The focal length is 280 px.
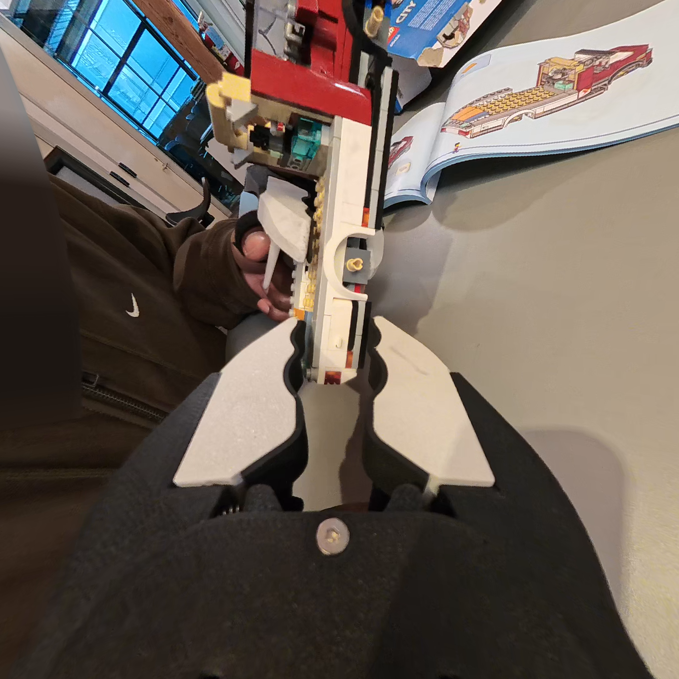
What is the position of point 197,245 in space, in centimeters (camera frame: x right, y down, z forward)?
(-16.9, -11.1, 33.8)

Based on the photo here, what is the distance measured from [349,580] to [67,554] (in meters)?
0.227

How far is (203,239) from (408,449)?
348 mm

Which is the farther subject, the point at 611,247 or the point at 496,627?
the point at 611,247

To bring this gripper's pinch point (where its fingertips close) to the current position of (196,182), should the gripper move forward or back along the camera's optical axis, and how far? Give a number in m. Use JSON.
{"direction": "forward", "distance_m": 3.326}

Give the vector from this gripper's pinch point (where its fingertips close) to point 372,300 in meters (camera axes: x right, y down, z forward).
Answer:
(0.030, -0.026, 0.103)

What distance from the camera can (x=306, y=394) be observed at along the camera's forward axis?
24.6cm

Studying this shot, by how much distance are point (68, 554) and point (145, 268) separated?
0.273 m

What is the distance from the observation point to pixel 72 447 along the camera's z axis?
201 mm

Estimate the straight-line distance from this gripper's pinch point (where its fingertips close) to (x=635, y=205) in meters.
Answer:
0.173

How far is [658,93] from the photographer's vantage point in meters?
0.170

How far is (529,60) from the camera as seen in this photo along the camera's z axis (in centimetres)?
22.6

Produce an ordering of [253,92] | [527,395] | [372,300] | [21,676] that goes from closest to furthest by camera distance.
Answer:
[21,676] < [253,92] < [527,395] < [372,300]

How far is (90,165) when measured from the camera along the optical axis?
96.04 inches

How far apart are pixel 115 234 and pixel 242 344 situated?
0.589ft

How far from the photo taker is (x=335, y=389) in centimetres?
22.9

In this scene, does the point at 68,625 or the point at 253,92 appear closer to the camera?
the point at 68,625

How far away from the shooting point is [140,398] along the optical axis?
243 mm

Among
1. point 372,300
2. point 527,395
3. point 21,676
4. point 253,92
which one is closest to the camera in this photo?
point 21,676

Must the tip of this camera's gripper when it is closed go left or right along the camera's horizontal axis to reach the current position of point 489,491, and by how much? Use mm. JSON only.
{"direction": "right", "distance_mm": 33}

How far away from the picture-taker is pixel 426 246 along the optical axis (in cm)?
23.6

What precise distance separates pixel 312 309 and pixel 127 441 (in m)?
0.211

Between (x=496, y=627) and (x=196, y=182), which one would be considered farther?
(x=196, y=182)

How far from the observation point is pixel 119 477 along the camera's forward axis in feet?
0.206

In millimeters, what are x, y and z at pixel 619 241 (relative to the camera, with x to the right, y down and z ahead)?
(148, -52, 151)

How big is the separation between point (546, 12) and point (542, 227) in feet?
0.876

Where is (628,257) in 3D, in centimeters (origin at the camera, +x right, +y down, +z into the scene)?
(14.7, -4.2, 14.5)
